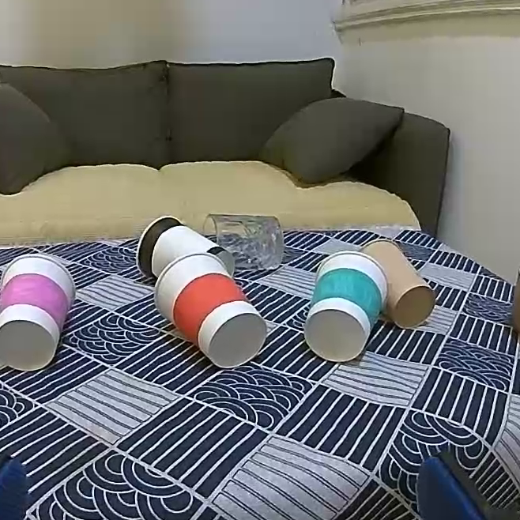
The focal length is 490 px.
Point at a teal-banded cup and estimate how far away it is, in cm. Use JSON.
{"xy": [348, 299], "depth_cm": 39.8}
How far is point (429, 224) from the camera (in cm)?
114.8
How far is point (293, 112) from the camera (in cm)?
139.7
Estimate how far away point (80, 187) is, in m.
1.081
